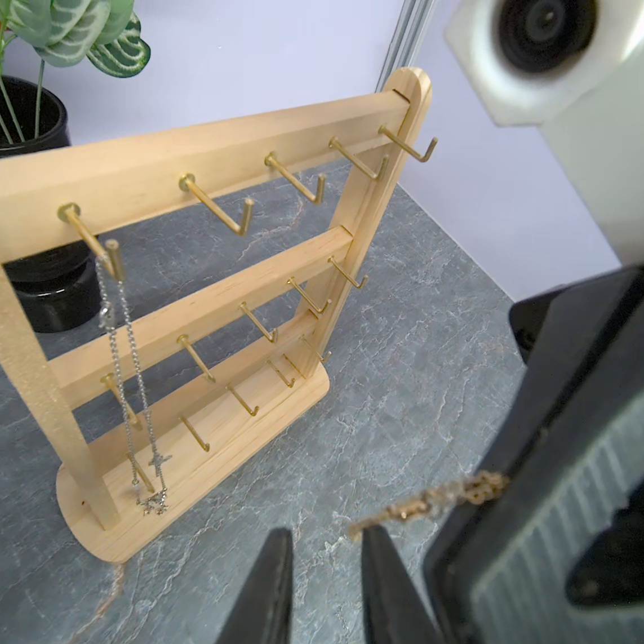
<question>Tell me the distance from the viewpoint to the brass hook at (189, 186). Roughly is fine.</question>
<answer>5 inches.</answer>
<question>how far left or right do the fingers have to go to be in line with the glossy black pot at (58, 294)
Roughly is fine.</question>
<answer>Close to 9 inches to the left.</answer>
<question>Measured only along the gripper's pointing direction, how far away from the fingertips is the glossy black pot? Roughly is fine.</question>
<answer>Roughly 10 inches.</answer>
<question>Hey, is the hand aimed at the brass hook at (189, 186) to within about 1.9 inches?</question>
<answer>no</answer>
